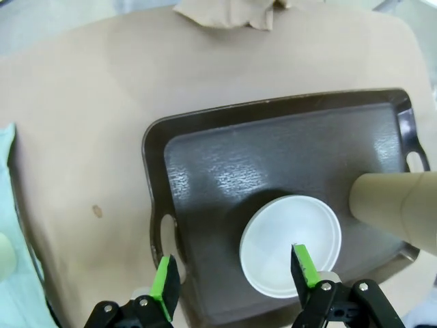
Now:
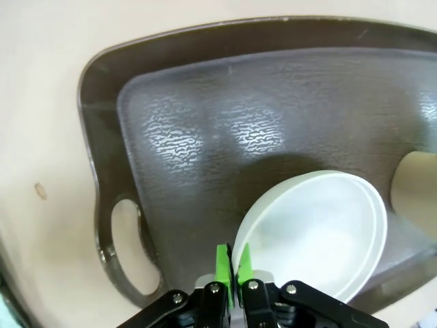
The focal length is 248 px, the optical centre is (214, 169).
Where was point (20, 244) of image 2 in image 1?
[70, 254]
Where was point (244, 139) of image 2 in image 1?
[243, 175]
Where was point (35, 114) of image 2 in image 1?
[99, 155]
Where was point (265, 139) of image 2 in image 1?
[256, 176]
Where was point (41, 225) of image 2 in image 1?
[94, 238]
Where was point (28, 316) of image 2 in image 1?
[61, 323]
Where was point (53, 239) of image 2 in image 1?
[103, 249]
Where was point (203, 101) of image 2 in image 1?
[217, 152]
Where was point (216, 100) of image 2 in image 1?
[225, 152]
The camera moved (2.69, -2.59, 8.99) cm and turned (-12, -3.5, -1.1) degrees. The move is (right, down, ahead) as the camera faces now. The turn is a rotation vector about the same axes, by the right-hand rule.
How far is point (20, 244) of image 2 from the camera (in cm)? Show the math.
Same point in image 1: (70, 254)
Lens distortion: too large to triangulate
Depth ≈ 16.3 cm
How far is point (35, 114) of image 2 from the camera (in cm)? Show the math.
Same point in image 1: (99, 155)
Lens distortion: too large to triangulate
Depth ≈ 14.3 cm
